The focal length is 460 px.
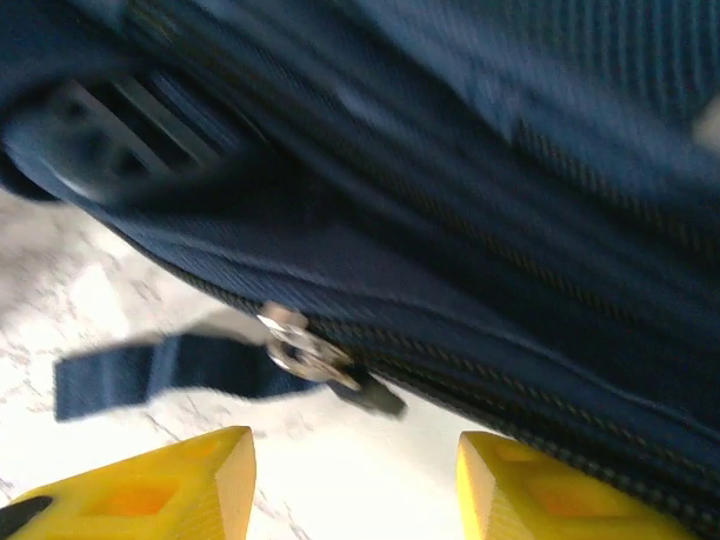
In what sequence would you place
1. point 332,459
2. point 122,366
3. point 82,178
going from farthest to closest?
point 122,366 → point 332,459 → point 82,178

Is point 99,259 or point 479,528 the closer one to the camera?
point 479,528

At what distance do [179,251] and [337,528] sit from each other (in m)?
0.11

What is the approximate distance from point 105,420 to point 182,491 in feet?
0.45

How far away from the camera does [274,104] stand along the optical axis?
89mm

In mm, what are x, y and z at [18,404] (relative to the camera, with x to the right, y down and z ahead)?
(-147, 58, 194)

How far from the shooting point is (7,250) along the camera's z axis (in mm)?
212

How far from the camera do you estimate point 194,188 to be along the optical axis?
0.08m

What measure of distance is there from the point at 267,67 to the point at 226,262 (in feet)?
0.13

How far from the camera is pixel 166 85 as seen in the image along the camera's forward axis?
0.296 feet

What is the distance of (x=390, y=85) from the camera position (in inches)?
3.20

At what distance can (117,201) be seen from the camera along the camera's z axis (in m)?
0.07

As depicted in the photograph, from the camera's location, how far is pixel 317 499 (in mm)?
147

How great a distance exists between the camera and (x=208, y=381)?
15.7cm

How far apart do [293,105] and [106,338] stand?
145mm

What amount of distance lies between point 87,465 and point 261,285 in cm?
15.7

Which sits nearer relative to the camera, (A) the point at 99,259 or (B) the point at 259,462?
(B) the point at 259,462

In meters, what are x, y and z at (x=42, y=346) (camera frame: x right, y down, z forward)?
(-0.136, 0.033, 0.195)

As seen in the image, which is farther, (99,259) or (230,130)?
(99,259)

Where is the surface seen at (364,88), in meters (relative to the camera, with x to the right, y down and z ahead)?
(0.001, -0.032, 0.082)

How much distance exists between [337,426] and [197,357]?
0.06m

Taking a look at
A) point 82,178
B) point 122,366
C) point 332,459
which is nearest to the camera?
point 82,178

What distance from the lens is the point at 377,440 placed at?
0.14 metres
